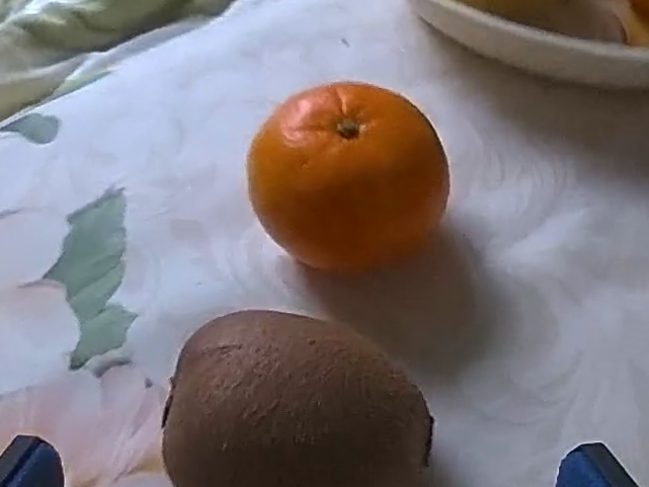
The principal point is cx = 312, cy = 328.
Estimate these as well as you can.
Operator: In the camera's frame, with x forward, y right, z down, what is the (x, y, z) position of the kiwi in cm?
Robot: (12.9, -0.3, 3.2)
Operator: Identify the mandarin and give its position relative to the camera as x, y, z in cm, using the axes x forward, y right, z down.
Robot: (15.9, 0.9, -2.4)
